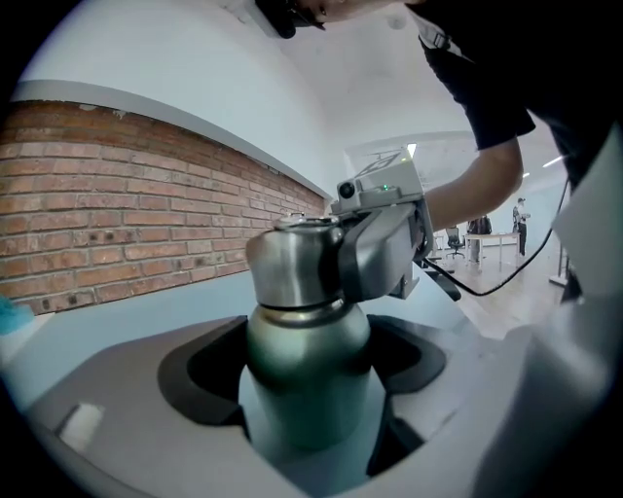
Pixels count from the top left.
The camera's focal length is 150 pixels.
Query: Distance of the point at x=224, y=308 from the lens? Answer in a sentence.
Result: The camera is 293 mm from the point at x=224, y=308.
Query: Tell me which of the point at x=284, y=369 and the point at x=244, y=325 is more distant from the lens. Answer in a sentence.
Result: The more distant is the point at x=244, y=325.
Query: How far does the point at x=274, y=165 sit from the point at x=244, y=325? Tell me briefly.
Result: Somewhere around 972 mm.
